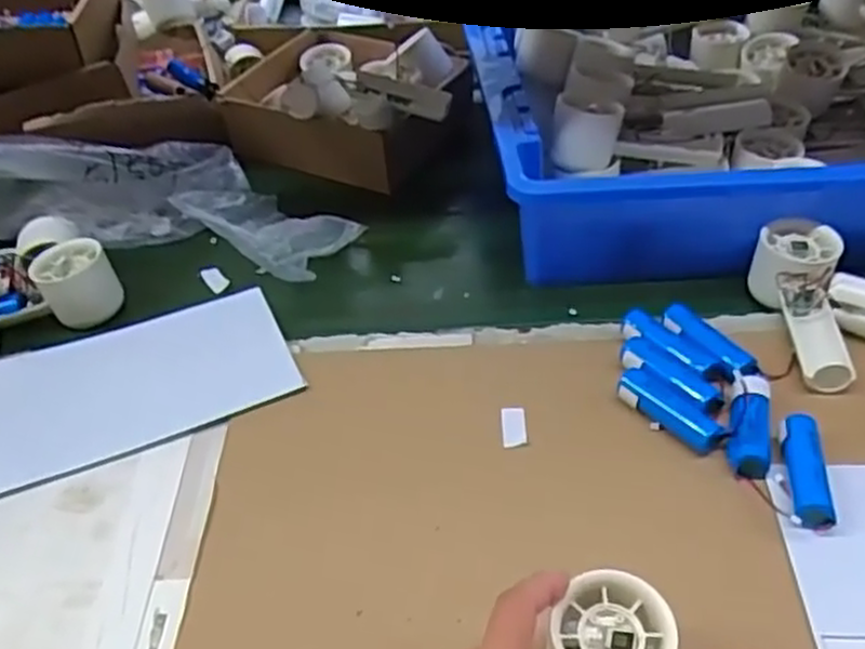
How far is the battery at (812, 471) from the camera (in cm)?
48.4
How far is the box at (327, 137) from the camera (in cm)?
86.4
